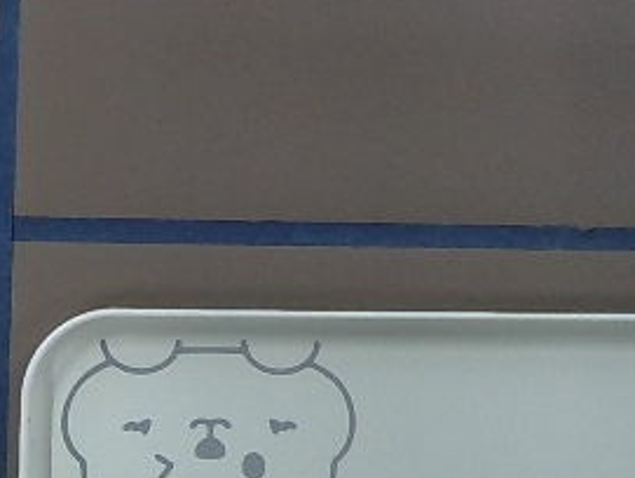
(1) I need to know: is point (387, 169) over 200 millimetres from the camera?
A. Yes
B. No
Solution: A
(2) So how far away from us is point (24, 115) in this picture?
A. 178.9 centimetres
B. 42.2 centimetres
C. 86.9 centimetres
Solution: B
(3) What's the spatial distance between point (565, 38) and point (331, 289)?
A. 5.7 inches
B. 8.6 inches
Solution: A
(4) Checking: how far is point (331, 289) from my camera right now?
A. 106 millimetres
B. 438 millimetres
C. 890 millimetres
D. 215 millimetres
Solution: B
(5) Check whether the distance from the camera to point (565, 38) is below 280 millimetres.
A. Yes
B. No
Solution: B
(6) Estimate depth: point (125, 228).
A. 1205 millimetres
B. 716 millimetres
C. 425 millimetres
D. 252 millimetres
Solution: C
